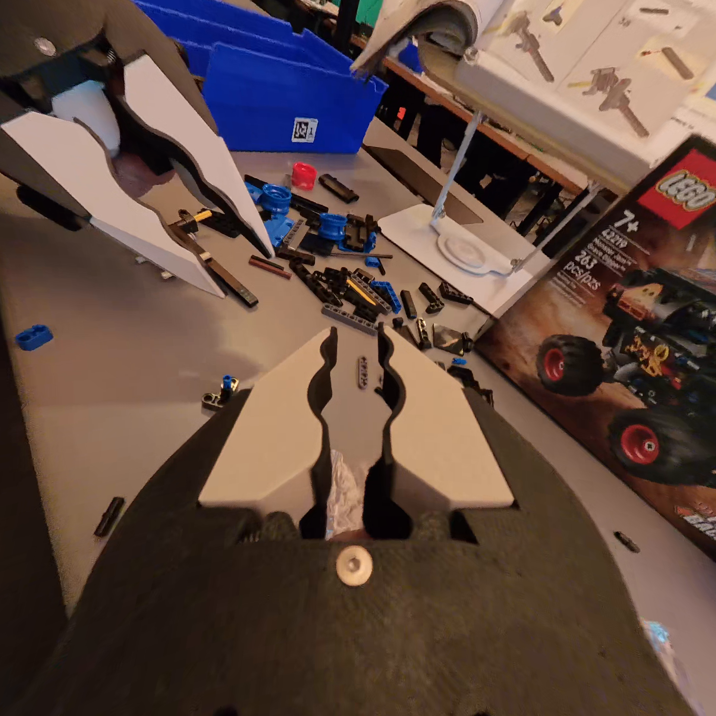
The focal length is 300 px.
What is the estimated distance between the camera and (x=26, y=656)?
10.2 centimetres

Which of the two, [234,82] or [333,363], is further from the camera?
[234,82]

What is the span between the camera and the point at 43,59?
122 millimetres

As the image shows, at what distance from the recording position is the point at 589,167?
276mm

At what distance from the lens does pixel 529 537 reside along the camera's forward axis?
0.187 feet

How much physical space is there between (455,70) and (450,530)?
397mm

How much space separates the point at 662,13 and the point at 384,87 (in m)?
0.33

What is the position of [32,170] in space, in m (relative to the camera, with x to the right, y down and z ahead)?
(-0.137, -0.079, 0.126)

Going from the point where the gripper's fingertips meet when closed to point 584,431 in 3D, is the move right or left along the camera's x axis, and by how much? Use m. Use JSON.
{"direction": "right", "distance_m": 0.200}

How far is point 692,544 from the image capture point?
0.819ft

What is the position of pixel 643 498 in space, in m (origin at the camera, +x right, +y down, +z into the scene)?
(0.246, 0.121, 0.259)

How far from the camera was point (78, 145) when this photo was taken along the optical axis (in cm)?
13.3

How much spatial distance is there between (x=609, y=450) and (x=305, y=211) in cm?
38.6

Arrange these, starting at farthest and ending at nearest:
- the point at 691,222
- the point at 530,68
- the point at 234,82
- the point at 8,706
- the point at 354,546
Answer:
1. the point at 234,82
2. the point at 530,68
3. the point at 691,222
4. the point at 8,706
5. the point at 354,546

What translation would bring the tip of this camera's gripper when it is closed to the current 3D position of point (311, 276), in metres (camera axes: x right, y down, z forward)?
(-0.044, -0.062, 0.131)

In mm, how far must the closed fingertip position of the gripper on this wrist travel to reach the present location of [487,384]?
186

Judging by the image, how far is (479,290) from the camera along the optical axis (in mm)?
381

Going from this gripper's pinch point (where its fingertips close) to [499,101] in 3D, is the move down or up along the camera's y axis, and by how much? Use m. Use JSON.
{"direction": "up", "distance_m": 0.227}

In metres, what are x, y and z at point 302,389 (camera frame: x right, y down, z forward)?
(-0.017, 0.010, 0.093)

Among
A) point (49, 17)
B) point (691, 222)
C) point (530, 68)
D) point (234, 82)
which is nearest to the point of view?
point (49, 17)

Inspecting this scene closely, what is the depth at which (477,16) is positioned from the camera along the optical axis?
25.6 centimetres

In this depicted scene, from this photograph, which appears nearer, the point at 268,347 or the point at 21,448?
the point at 21,448

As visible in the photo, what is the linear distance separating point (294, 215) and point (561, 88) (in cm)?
28.1

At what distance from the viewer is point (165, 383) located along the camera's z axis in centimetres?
18.8

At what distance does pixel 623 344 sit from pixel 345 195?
34.9cm

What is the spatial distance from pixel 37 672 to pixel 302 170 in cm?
46.0

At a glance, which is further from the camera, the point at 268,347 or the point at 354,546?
the point at 268,347
